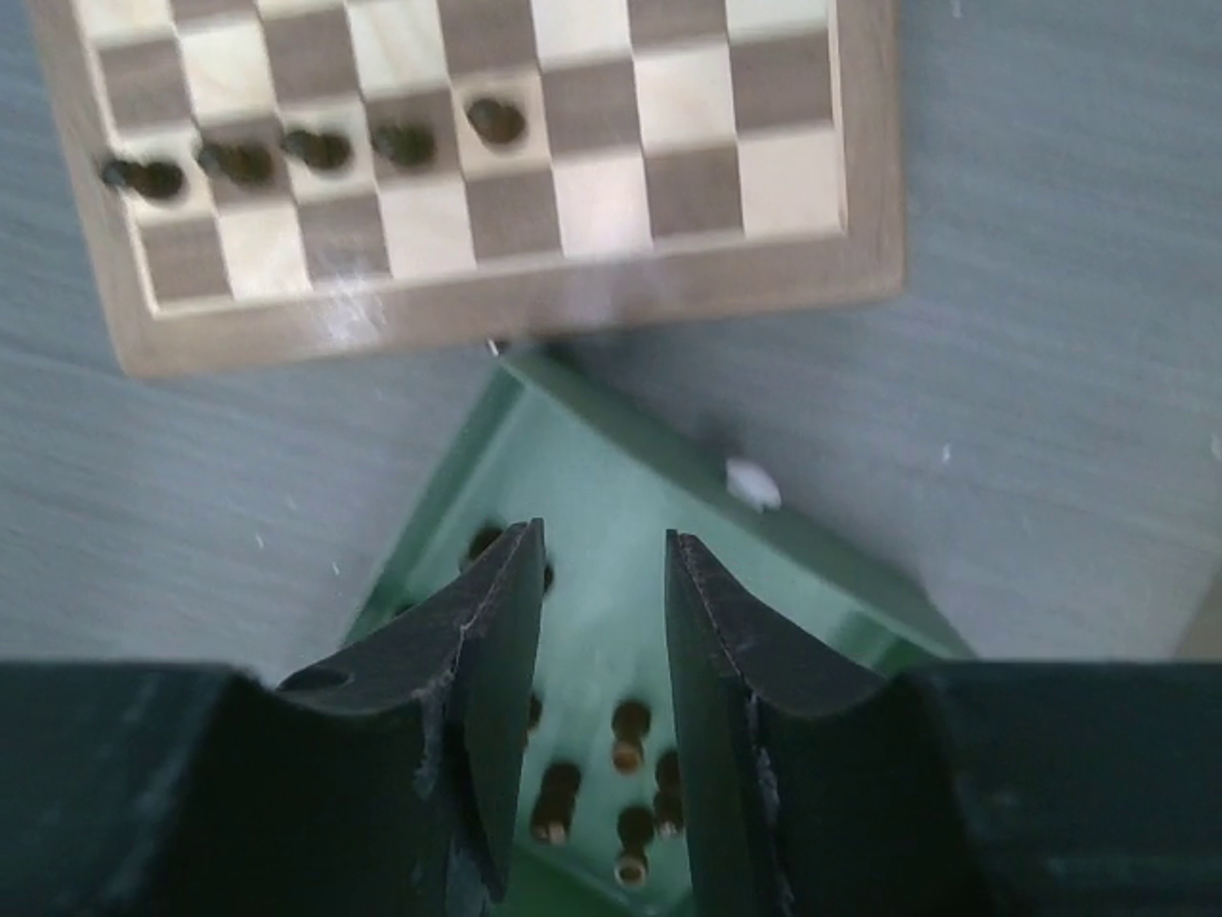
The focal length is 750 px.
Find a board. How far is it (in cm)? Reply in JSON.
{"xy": [701, 170], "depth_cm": 24.3}
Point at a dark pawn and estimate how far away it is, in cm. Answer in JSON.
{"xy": [149, 180], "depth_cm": 24.8}
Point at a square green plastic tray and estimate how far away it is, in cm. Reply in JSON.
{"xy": [554, 449], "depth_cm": 29.2}
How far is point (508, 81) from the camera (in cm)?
24.3
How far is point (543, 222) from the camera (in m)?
0.252
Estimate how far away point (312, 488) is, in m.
0.308
